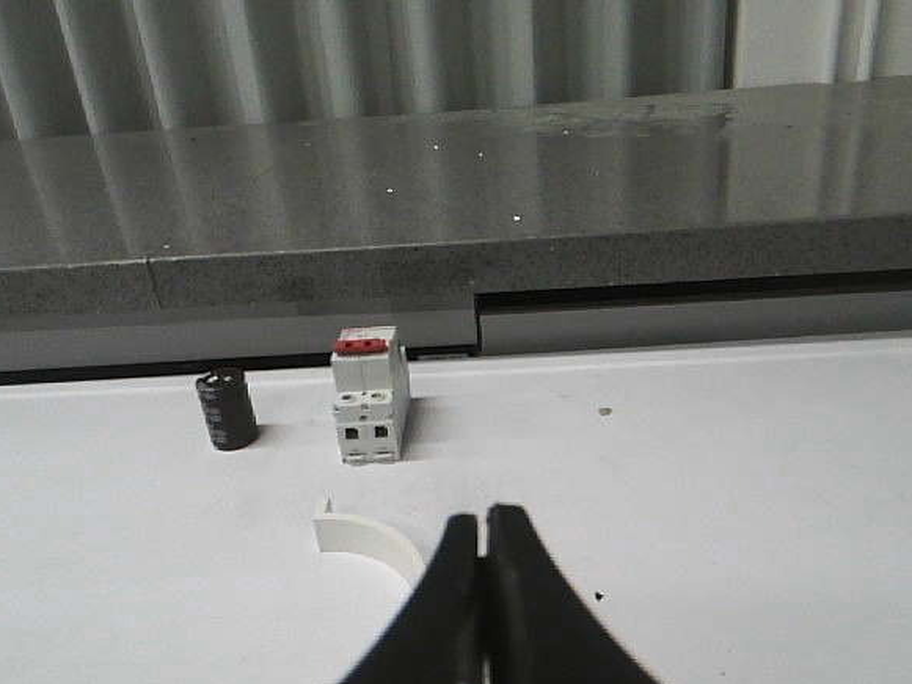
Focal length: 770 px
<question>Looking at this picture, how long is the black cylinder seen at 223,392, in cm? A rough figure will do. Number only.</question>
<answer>5</answer>
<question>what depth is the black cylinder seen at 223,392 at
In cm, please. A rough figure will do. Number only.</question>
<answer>48</answer>
